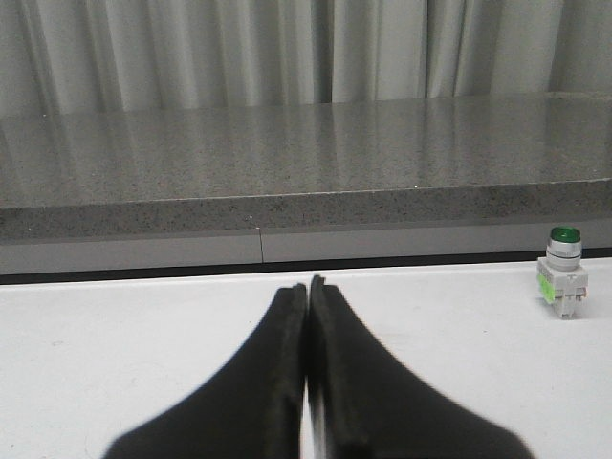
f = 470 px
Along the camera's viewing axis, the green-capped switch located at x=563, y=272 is 417 mm out.
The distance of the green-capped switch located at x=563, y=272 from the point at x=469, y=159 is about 214 mm.
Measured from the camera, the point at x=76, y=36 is 1046 mm away.
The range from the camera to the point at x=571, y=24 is 1074 mm.
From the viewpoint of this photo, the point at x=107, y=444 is 334 mm away.
